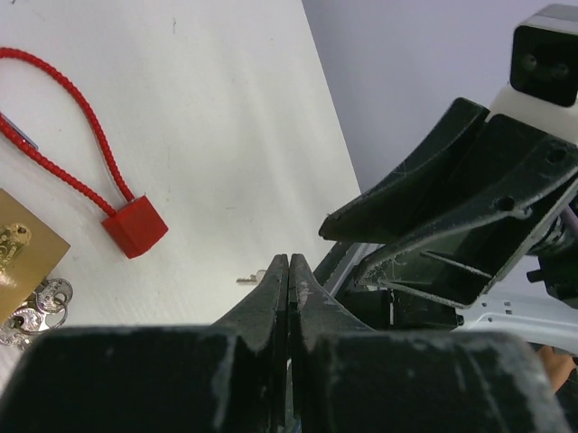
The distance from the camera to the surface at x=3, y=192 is 176 mm.
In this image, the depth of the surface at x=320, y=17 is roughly 662 mm.
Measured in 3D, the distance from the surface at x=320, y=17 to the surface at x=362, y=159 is 283 mm.
